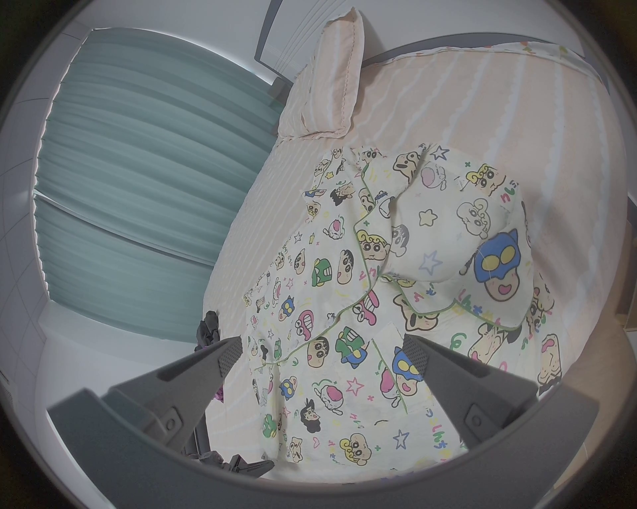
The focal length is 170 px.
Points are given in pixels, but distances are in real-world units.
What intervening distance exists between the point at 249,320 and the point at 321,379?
1.056 feet

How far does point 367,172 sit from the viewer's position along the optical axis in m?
0.234

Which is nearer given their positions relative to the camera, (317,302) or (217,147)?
(317,302)

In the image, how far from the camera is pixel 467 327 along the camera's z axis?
112mm

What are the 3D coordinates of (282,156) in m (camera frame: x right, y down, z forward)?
(-0.171, -0.475, 0.752)

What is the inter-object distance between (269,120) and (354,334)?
1701mm

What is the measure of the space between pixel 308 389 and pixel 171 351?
9.352ft

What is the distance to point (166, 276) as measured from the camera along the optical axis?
1.472m

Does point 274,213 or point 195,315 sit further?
point 195,315

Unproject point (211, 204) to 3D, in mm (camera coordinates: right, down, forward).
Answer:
(-948, -446, 1346)

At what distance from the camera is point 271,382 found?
295 millimetres

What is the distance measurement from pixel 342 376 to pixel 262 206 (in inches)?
27.46

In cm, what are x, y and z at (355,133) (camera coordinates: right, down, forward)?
(9.0, -28.8, 35.0)

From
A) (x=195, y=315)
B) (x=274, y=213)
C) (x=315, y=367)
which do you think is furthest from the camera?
(x=195, y=315)

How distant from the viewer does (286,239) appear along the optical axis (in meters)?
0.434

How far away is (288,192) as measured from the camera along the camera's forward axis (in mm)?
524

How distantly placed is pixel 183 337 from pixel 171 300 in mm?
771

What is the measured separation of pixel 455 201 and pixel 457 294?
0.343ft

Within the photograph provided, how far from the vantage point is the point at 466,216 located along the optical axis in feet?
0.459

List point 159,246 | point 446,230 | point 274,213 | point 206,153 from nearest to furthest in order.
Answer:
1. point 446,230
2. point 274,213
3. point 206,153
4. point 159,246

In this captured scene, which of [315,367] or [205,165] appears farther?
[205,165]

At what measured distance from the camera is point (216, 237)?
1.521 meters

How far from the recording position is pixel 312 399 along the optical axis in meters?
0.215
